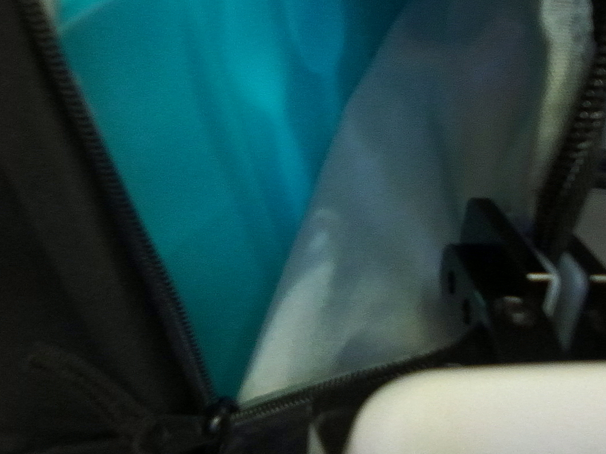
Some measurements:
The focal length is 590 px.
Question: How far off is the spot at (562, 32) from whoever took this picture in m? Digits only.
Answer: 0.129

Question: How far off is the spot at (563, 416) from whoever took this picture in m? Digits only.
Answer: 0.074

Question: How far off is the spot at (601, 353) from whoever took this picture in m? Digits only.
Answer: 0.117

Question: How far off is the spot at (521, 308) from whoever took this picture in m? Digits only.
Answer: 0.116

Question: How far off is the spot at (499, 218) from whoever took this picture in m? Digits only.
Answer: 0.142

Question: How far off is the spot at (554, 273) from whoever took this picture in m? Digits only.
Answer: 0.121

